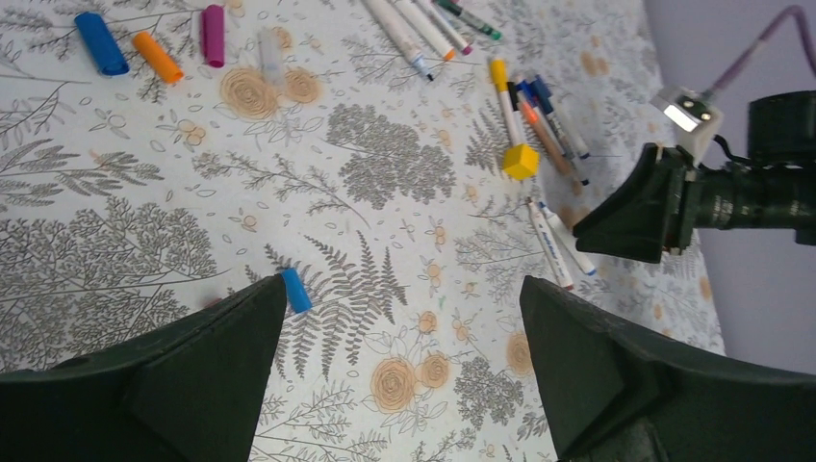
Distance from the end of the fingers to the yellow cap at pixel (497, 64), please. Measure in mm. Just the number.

376

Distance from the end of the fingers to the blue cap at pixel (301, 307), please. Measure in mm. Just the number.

150

